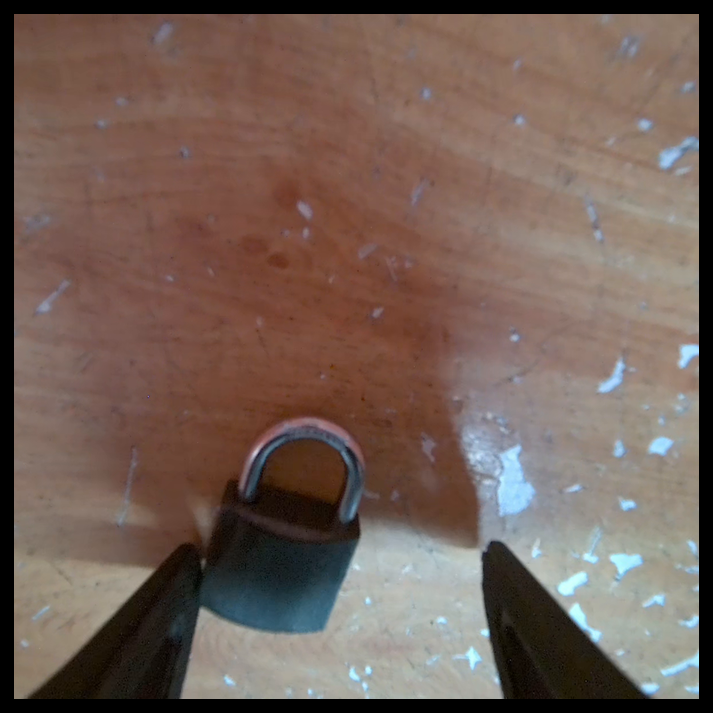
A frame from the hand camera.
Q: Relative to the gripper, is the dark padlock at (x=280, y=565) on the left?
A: Yep
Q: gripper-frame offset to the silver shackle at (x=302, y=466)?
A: Left by 8 millimeters, up by 23 millimeters, forward by 8 millimeters
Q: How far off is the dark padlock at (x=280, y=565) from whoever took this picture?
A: About 83 millimeters
